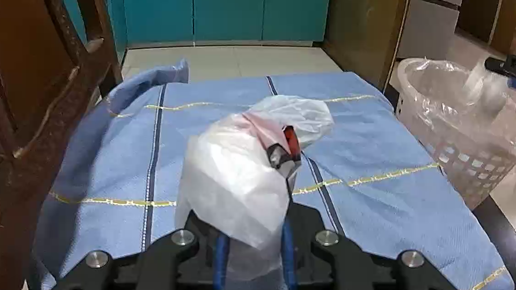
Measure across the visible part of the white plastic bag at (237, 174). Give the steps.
True size ≈ 3.9 cm
Edges: (185, 155), (289, 194)
Size in the image = sqrt((289 - 185)^2 + (194 - 155)^2) = 111 px
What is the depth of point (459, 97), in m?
0.458
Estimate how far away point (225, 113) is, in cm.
36.6
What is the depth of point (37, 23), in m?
0.185
